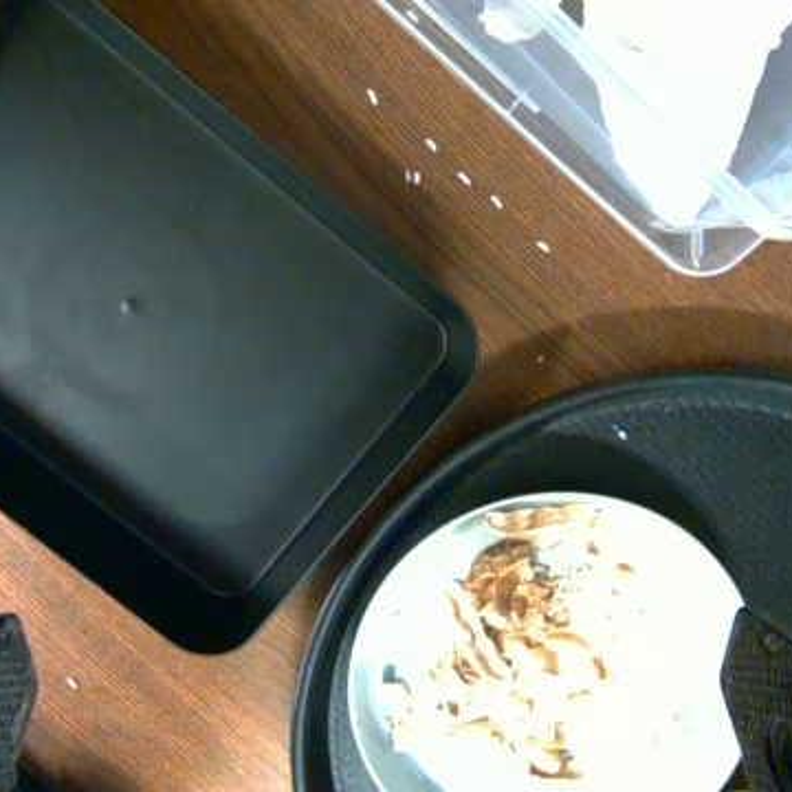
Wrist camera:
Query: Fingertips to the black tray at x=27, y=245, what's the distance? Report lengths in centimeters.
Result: Approximately 30cm.
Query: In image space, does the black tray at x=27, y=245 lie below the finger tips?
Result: No.
